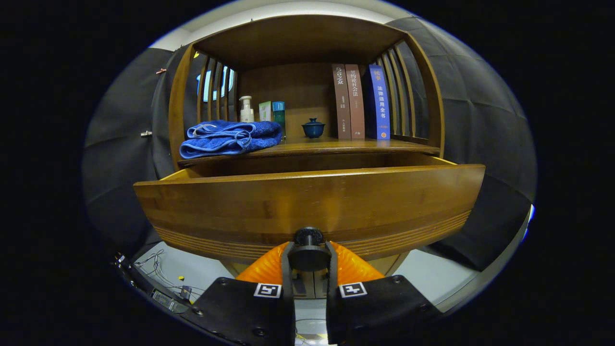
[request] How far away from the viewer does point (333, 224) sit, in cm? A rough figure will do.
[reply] 14 cm
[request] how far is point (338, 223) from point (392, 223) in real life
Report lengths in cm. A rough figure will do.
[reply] 6 cm
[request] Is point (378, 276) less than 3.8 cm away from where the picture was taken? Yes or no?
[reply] no
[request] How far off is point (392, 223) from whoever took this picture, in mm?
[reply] 142 mm
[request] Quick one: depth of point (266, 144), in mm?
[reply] 288 mm
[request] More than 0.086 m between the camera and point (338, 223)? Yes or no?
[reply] yes
